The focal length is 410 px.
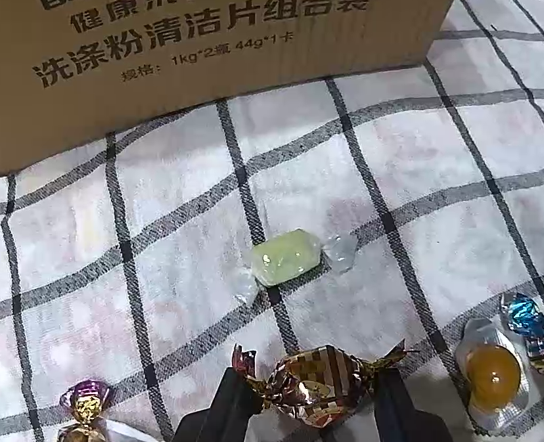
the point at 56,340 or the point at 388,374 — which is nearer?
the point at 388,374

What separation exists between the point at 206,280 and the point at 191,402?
4.9cm

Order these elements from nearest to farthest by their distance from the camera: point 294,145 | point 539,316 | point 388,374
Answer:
1. point 388,374
2. point 539,316
3. point 294,145

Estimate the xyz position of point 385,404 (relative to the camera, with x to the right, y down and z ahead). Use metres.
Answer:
(0.030, 0.049, 0.097)

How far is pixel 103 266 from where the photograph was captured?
163mm

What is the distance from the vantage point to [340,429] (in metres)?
0.14

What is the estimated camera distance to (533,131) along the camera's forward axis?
7.49 inches

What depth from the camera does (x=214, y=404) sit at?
9.7 centimetres

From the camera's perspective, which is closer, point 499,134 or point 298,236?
point 298,236

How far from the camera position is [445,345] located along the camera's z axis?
149mm

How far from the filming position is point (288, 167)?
179mm

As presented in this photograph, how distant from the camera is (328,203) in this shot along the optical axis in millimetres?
172

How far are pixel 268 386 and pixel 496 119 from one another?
18.1 cm

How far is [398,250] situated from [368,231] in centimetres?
1.5

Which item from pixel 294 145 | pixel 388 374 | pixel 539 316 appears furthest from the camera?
pixel 294 145

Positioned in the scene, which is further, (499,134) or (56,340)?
(499,134)

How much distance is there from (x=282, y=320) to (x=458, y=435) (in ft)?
0.28

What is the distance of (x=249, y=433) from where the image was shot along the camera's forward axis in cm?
13.8

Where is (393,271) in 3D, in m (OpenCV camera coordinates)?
(0.050, 0.020, 0.161)

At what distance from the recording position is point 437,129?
0.19m

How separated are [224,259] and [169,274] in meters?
0.02

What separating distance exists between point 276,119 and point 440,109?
8.5cm

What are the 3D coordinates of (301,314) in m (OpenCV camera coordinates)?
(0.011, 0.037, 0.155)
